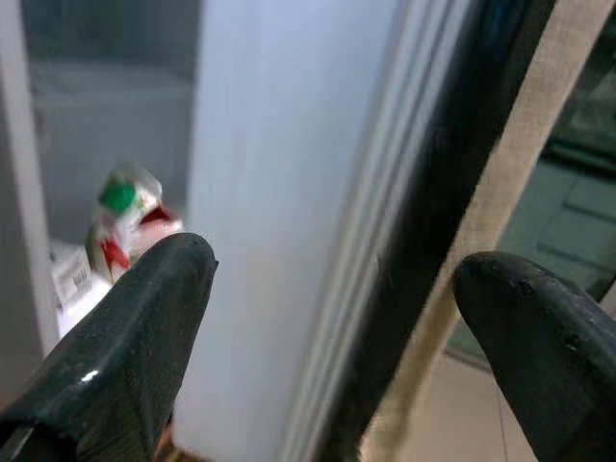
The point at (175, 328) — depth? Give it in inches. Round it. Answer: 3 inches
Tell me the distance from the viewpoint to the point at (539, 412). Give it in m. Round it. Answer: 0.07 metres
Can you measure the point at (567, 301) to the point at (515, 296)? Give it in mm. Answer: 10 millimetres
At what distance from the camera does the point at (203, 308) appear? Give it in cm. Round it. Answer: 10 centimetres
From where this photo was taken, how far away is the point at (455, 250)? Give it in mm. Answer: 98 millimetres
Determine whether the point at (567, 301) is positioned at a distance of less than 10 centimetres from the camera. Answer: Yes
